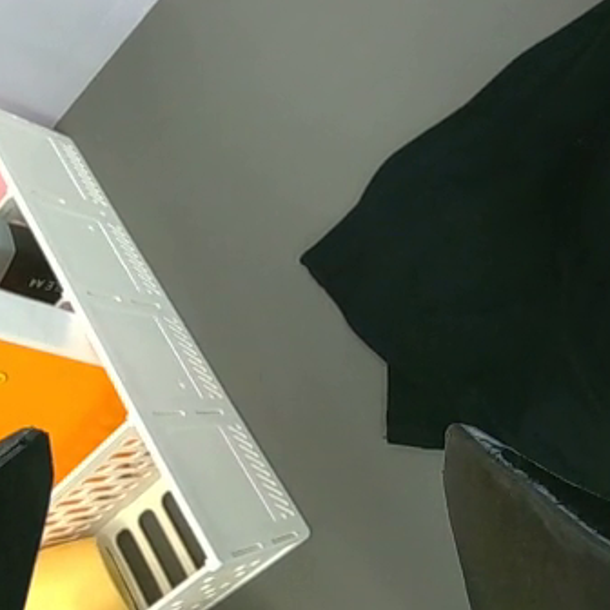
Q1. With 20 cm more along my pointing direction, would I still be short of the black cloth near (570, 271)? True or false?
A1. False.

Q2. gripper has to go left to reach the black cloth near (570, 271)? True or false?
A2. False.

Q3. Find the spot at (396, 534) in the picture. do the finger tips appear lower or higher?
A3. Higher.

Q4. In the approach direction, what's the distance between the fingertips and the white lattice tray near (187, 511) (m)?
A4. 0.073

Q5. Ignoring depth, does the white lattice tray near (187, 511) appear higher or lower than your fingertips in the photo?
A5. Lower.

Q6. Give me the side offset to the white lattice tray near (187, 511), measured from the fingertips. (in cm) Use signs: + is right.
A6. -2.6

